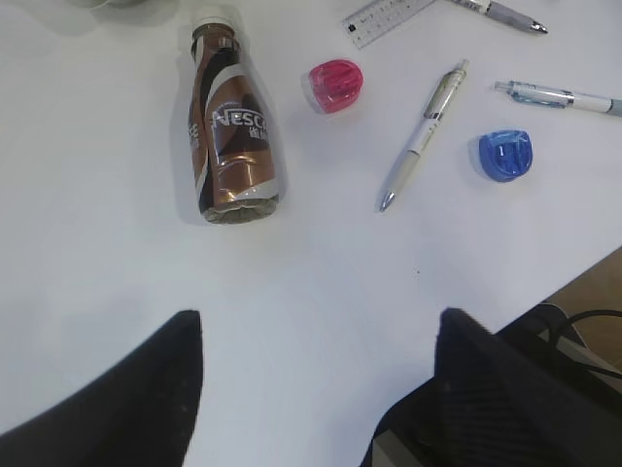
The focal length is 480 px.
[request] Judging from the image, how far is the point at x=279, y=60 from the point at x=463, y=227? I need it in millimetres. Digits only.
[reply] 205
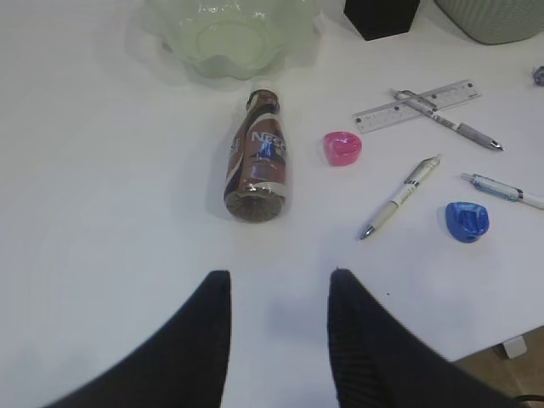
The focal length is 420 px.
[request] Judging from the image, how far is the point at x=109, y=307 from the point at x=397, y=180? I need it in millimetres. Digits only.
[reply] 312
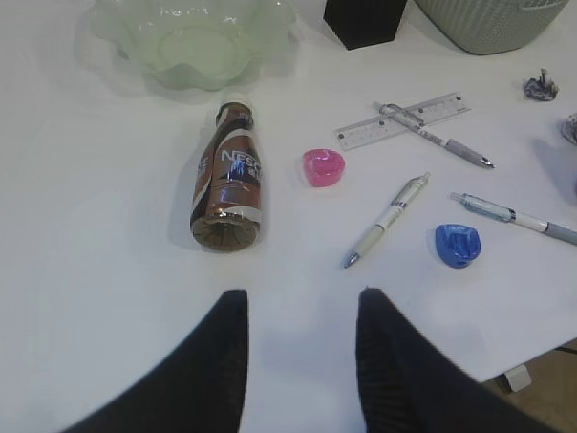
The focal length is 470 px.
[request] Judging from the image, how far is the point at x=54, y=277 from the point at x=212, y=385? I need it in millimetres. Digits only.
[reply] 351
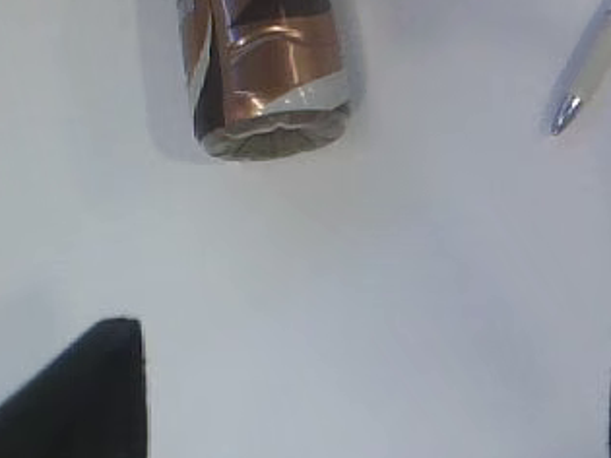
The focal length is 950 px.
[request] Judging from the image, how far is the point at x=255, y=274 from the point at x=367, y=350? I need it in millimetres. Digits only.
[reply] 52
